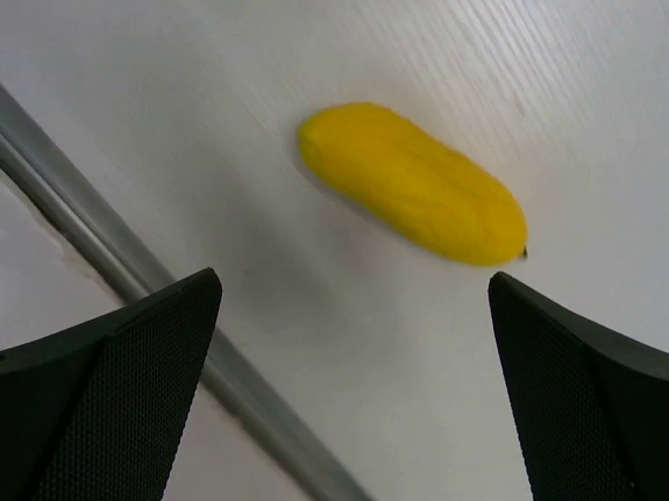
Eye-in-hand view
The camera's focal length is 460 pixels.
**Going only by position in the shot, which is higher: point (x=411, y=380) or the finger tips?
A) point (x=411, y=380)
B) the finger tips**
B) the finger tips

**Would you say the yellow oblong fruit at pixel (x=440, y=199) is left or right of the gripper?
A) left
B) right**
B) right

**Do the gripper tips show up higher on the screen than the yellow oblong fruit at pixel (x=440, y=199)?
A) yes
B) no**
B) no

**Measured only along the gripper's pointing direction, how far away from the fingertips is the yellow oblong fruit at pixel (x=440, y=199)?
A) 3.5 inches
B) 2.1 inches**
B) 2.1 inches

